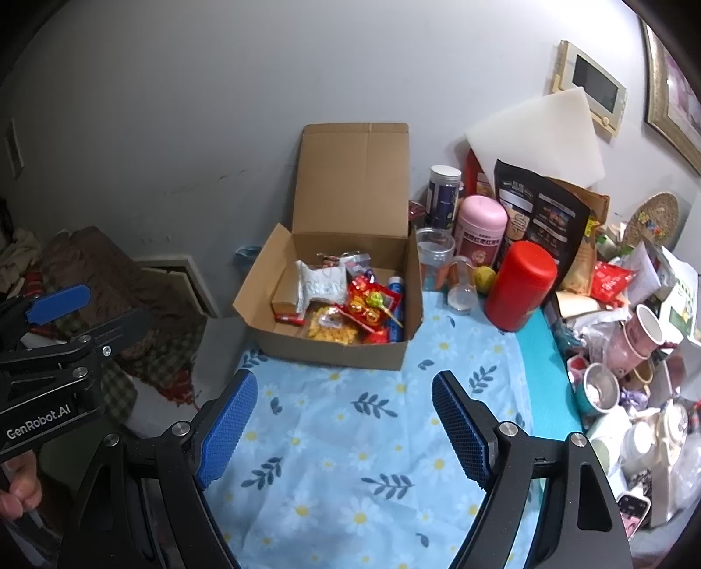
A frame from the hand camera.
What's the distance between the point near column 377, row 298 and the flowered blue cloth near column 350, row 460?
Answer:
9.8 in
What's the distance from my viewpoint to the white packet near column 317, row 285?
Answer:
17.5 in
At what distance from the camera does the pink jar near column 482, row 228 appear?
Answer:
18.4 in
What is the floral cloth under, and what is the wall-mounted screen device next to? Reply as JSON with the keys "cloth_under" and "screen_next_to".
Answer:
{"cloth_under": "cardboard box", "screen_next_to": "framed picture"}
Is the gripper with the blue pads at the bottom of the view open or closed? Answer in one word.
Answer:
Open
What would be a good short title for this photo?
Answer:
Robot gripper facing a snack box
